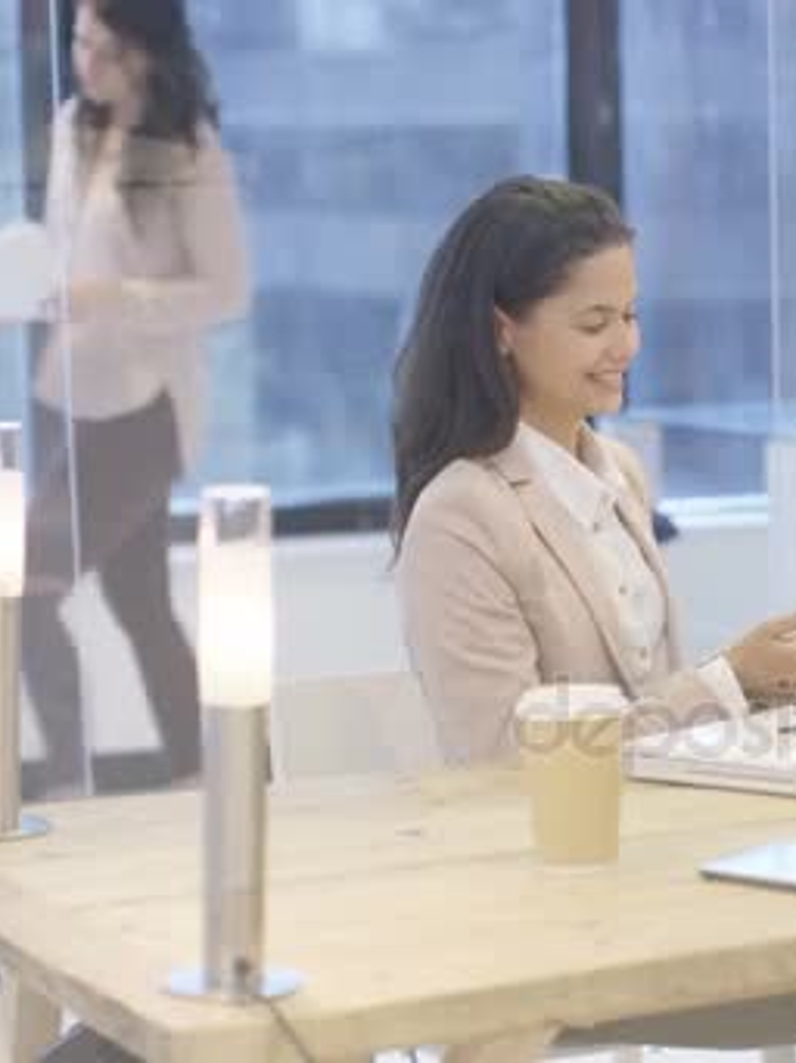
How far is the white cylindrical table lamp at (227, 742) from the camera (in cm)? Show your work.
Edge pixels: (236, 484), (233, 999)
True size ≈ 37.6 cm
Size in pixels = √((236 - 233)² + (999 - 484)²) = 515 px
Focal length ≈ 3030 px
Depth = focal length × true size / size in pixels = 3030 × 37.6 / 515 = 221.2 cm
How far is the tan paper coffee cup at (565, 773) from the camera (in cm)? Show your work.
Edge pixels: (572, 683), (572, 864)
True size ≈ 15.7 cm
Size in pixels = 864 - 683 = 181 px
Depth = focal length × true size / size in pixels = 3030 × 15.7 / 181 = 262.8 cm
